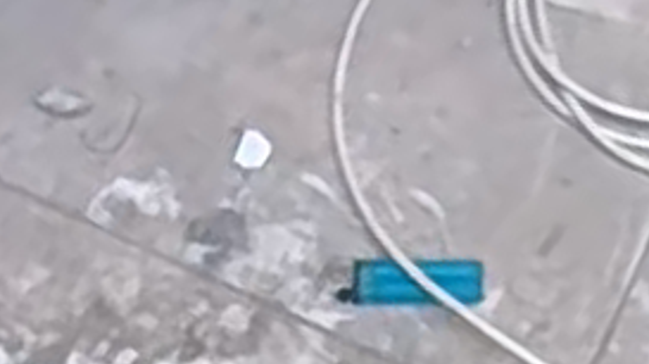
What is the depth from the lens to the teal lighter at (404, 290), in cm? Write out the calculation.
Edge pixels: (339, 291), (484, 291)
True span parallel to the image plane ≈ 7.6 cm
Apparent span = 484 - 339 = 145 px
Focal length ≈ 1530 px
Distance = focal length · true span / apparent span = 1530 · 7.6 / 145 = 80.2 cm
